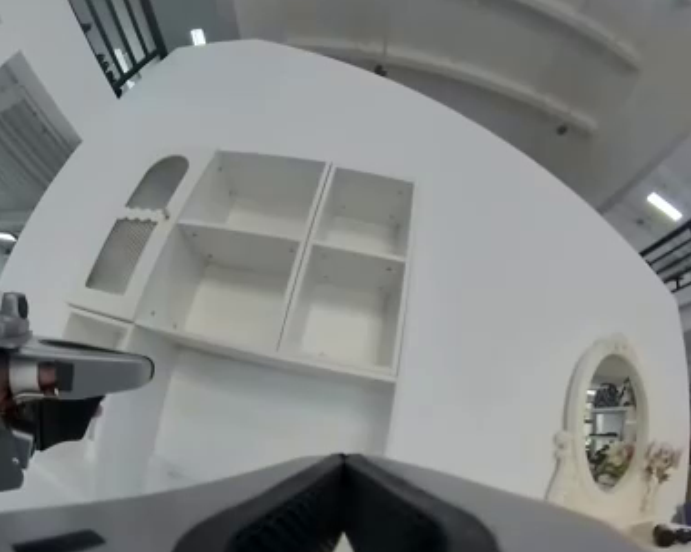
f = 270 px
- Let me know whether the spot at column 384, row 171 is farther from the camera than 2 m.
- Nope
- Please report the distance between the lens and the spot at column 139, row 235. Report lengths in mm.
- ~707 mm
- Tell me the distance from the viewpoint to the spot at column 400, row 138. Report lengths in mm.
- ~1273 mm
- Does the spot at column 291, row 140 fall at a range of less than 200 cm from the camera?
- Yep
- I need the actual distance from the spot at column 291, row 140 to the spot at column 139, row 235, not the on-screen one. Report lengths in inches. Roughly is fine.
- ~30 in
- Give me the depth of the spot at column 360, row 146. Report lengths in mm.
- ~1213 mm
